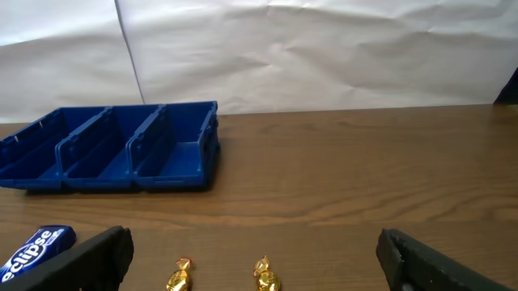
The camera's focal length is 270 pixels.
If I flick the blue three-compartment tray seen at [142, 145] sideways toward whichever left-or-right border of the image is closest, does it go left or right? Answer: left
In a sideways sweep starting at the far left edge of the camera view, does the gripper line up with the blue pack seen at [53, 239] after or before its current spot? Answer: before
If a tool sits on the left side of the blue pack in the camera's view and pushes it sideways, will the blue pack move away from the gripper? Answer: no
